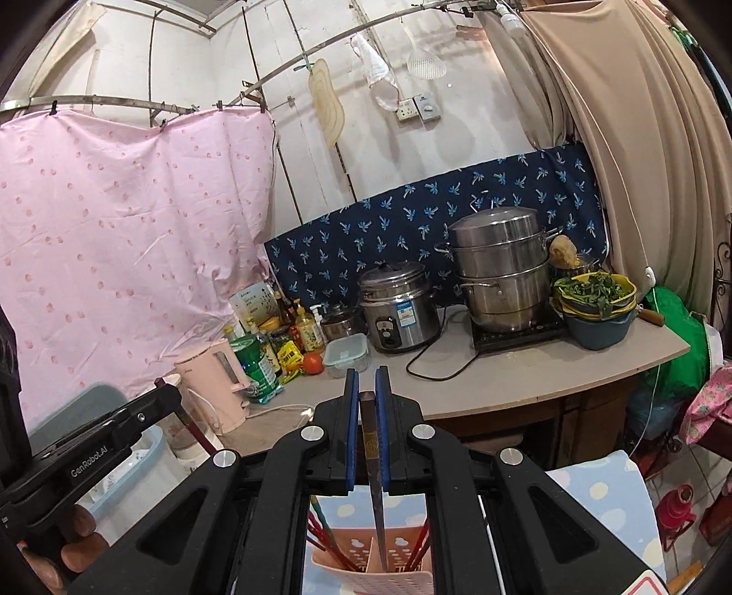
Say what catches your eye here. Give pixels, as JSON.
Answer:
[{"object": "dark brown chopstick", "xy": [373, 476]}, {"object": "basket", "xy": [370, 574]}]

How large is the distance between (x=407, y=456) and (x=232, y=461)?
0.047 meters

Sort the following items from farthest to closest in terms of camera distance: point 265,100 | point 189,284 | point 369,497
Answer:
point 265,100, point 189,284, point 369,497

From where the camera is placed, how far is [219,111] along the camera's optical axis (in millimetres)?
864

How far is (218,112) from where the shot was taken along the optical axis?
0.861m

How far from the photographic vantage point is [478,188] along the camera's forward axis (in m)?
0.914

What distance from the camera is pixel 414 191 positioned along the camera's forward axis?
3.224 ft

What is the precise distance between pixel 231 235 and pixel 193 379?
62.4cm

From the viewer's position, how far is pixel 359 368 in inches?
34.02

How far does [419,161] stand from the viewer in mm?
1041

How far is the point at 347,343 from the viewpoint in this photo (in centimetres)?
96.8

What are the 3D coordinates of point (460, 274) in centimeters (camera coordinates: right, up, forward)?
(26.2, 9.3, 77.5)

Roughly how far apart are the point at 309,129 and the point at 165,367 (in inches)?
44.64

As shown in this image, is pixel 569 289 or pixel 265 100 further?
pixel 265 100

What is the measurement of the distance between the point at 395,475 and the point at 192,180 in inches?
46.11

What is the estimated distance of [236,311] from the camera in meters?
1.086

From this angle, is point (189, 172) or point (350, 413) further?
point (189, 172)

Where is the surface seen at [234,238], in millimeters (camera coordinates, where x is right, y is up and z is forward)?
(-541, 278, 1033)
